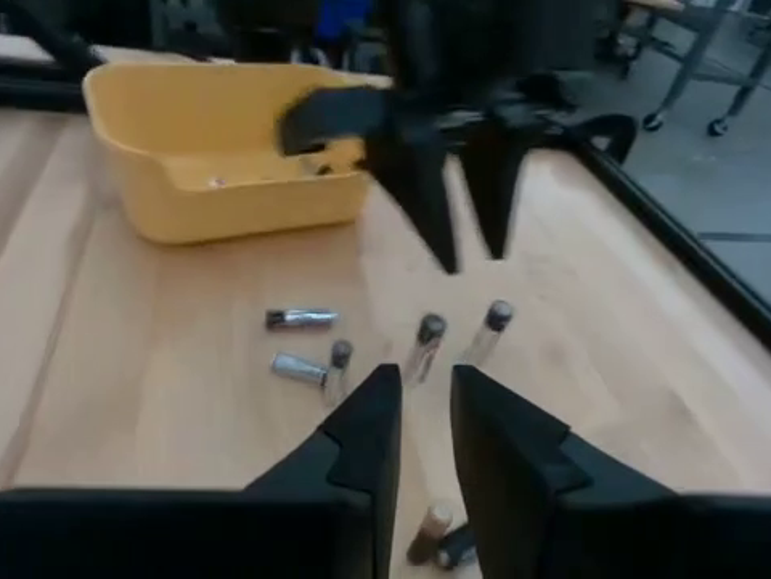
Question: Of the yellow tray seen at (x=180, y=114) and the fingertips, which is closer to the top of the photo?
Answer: the yellow tray seen at (x=180, y=114)

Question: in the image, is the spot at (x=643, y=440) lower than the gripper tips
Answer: yes

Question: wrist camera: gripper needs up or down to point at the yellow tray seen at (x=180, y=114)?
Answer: up

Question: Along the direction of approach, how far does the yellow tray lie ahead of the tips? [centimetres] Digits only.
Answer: 33.7

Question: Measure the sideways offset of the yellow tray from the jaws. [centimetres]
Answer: 16.9 left

